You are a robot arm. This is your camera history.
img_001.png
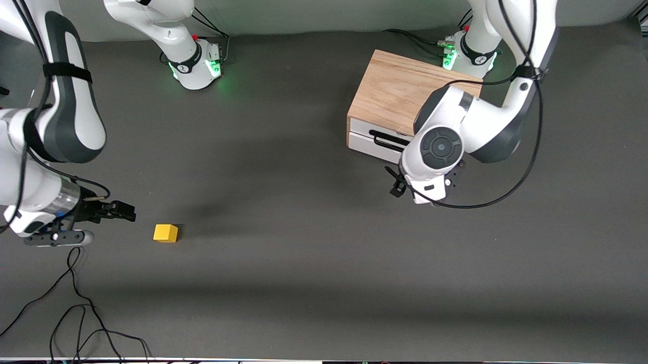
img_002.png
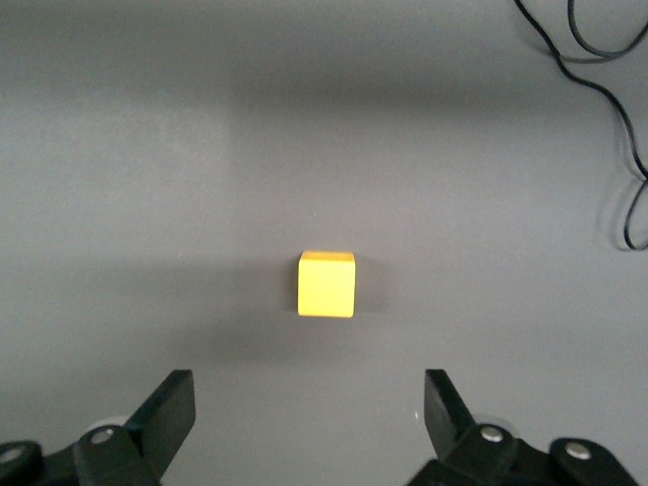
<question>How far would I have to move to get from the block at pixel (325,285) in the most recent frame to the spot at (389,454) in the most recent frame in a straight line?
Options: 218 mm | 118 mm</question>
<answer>218 mm</answer>
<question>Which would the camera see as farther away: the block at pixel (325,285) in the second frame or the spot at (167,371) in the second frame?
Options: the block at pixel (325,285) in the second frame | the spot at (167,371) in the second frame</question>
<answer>the spot at (167,371) in the second frame</answer>
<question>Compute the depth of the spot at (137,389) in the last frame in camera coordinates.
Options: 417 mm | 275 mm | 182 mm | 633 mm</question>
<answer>417 mm</answer>
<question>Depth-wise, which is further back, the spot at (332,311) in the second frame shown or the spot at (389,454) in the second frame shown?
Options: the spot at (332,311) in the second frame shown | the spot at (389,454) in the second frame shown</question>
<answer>the spot at (389,454) in the second frame shown</answer>
